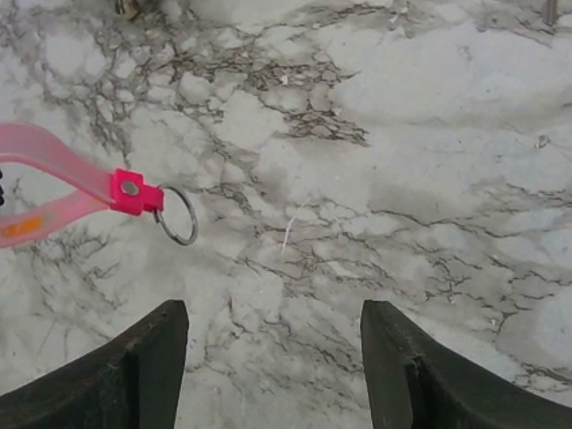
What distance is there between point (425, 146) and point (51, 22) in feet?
1.455

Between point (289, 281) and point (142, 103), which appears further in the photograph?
point (142, 103)

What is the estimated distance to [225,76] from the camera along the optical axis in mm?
425

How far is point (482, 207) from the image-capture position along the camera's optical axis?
0.969ft

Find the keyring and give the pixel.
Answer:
[176, 213]

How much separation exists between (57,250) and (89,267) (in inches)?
1.78

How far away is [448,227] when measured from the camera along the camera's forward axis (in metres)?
0.300

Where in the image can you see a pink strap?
(41, 181)

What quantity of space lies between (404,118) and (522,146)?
7.5cm

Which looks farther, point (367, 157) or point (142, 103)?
point (142, 103)

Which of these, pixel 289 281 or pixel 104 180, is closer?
pixel 104 180

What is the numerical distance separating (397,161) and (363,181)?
24 mm

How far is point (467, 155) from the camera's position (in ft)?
1.018

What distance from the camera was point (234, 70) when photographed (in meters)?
0.422

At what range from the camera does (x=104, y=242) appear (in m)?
0.420

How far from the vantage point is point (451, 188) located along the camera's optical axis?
30.8 cm

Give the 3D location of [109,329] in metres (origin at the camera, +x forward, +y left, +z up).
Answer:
(0.385, 0.128, -0.084)

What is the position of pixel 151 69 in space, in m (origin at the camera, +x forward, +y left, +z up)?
(0.469, 0.116, 0.125)

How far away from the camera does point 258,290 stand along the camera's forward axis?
0.341 m
